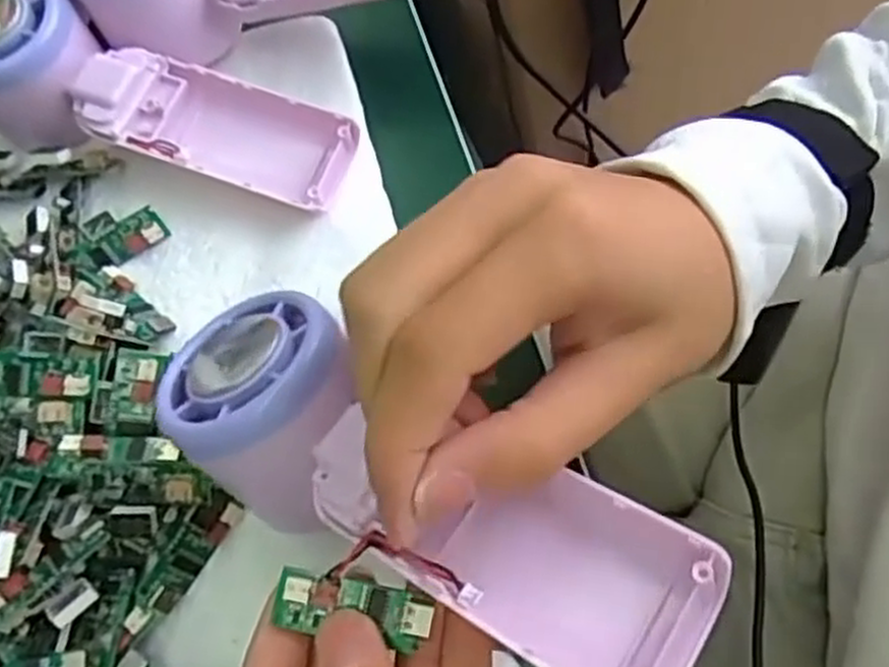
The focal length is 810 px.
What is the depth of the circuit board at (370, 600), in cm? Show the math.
Edge pixels: (275, 591), (431, 623)
Physical span ≈ 4.0 cm
Span in pixels = √((431 − 275)² + (623 − 591)²) = 159 px
Depth = focal length × physical span / span in pixels = 810 × 4.0 / 159 = 20.4 cm
